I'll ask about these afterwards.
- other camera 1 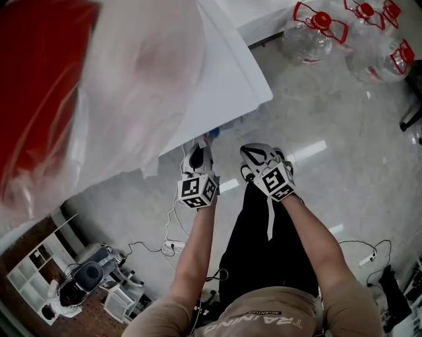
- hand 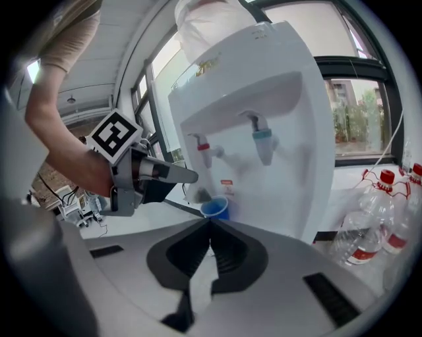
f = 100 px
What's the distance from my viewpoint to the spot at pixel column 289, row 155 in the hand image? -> 12.7 cm
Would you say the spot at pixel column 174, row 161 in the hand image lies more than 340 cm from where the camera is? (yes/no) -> No
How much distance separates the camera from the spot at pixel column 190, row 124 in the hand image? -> 20.5 cm
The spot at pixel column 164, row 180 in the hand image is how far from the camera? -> 15.2 cm
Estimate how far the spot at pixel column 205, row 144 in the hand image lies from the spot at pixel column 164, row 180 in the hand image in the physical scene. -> 9.3 cm
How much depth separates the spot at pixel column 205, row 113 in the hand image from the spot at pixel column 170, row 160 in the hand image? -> 134.7 cm
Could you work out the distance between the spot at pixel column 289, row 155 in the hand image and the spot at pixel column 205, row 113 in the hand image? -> 15.9 cm
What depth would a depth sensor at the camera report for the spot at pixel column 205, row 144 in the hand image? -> 17.7 cm
